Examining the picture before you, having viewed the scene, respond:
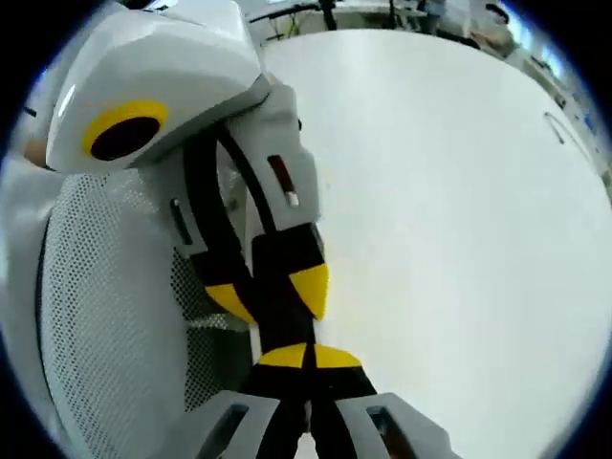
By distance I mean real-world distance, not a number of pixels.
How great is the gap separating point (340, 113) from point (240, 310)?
0.707 feet

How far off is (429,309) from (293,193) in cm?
12.0

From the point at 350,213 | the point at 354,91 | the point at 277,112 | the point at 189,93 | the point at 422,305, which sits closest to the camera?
the point at 189,93

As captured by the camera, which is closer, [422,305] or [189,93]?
[189,93]

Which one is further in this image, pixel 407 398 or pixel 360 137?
pixel 360 137

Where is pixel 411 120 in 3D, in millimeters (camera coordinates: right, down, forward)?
(113, -137, 168)

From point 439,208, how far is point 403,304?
0.082m

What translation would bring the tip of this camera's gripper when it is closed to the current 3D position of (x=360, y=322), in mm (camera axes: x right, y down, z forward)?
(25, -3, 2)

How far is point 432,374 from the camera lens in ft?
0.344

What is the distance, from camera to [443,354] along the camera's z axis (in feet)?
0.352

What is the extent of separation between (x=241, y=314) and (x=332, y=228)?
0.293 ft

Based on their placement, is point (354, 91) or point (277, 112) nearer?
point (277, 112)

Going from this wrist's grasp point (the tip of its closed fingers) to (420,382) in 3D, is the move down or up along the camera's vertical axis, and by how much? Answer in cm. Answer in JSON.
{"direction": "down", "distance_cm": 4.3}

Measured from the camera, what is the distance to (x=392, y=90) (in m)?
0.188

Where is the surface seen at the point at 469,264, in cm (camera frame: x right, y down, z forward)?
(12.5, 1.4, 12.0)

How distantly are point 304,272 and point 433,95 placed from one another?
0.285 metres

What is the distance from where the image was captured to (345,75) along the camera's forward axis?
0.706 ft

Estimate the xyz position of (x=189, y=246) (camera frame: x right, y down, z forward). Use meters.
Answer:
(-0.063, 0.000, 0.097)

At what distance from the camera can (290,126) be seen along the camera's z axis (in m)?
0.069

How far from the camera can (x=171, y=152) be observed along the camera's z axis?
7.3 cm

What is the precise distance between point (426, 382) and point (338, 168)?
18.7 centimetres

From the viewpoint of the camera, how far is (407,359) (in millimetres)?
114

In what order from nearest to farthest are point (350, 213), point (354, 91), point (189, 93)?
point (189, 93) < point (350, 213) < point (354, 91)

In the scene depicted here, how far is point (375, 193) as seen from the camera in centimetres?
15.3

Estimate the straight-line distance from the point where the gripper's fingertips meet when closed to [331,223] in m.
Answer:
0.078

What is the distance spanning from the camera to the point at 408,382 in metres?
0.108

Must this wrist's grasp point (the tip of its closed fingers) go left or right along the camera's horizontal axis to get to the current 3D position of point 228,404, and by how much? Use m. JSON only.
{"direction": "left", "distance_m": 0.036}
